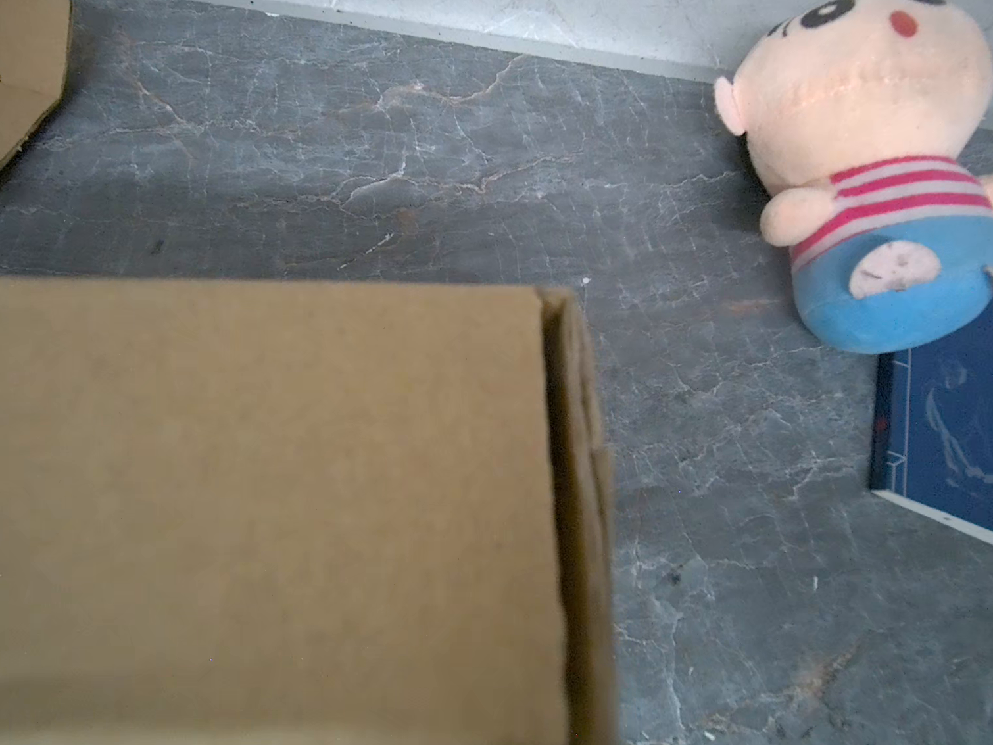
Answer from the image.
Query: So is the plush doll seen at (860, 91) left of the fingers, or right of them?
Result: right
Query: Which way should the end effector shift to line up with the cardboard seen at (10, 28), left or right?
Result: left
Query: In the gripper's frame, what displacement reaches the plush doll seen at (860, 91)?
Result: 15.2 centimeters right / 10.2 centimeters up / 16.6 centimeters forward
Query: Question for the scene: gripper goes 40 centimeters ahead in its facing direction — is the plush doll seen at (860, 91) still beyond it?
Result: nope
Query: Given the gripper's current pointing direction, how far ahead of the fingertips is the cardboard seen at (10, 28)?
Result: about 23.5 centimeters
